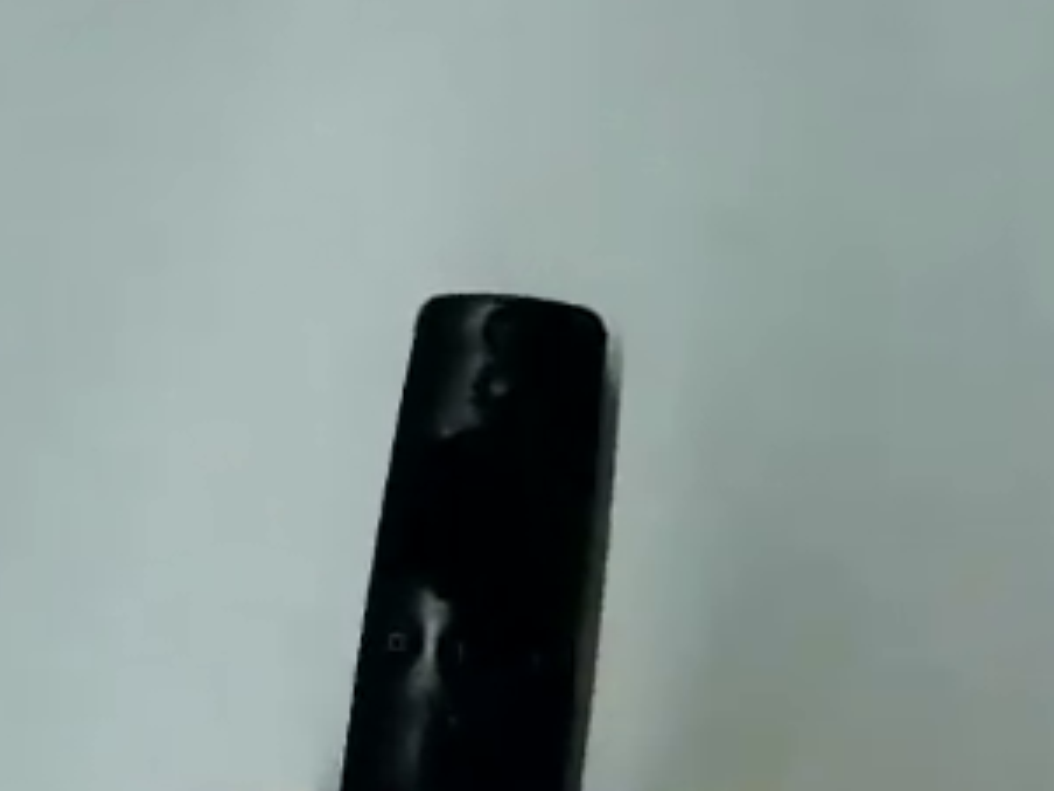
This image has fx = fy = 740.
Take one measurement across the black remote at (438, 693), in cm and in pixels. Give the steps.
Physical size ≈ 3.7 cm
Edges: (354, 682), (580, 713)
Size in pixels = √((580 - 354)² + (713 - 682)²) = 228 px
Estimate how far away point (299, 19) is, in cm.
18.5
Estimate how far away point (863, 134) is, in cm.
17.1
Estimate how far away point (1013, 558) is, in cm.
13.5
